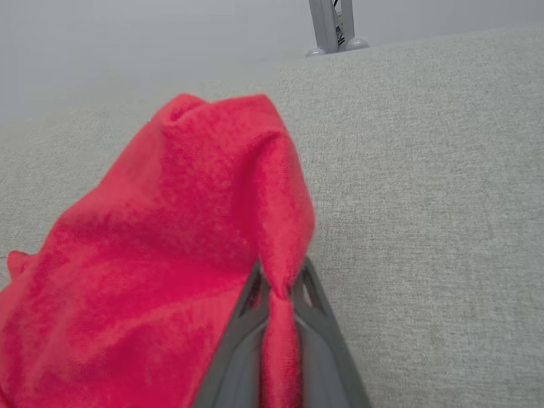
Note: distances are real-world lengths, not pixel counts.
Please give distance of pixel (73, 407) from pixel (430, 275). 15.6 cm
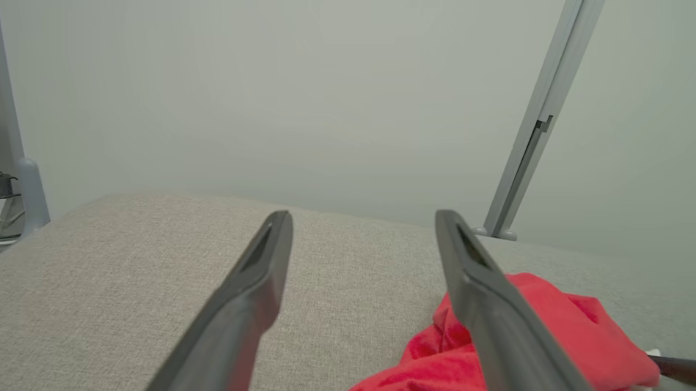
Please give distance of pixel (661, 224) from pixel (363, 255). 77.1 cm
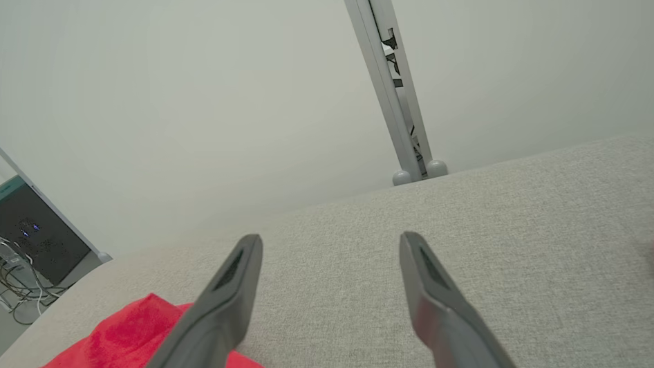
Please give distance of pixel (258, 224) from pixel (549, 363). 38.4 cm
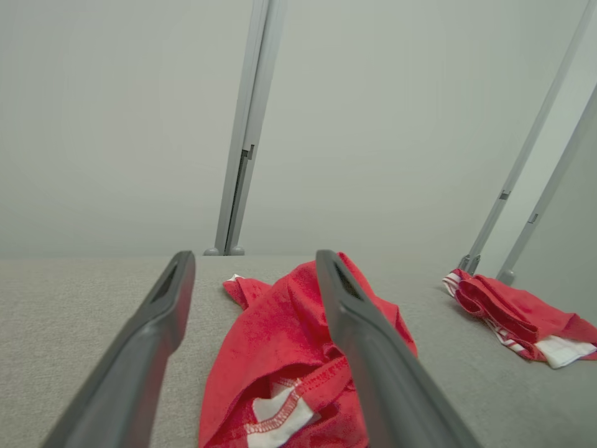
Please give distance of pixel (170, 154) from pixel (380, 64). 53.6 cm
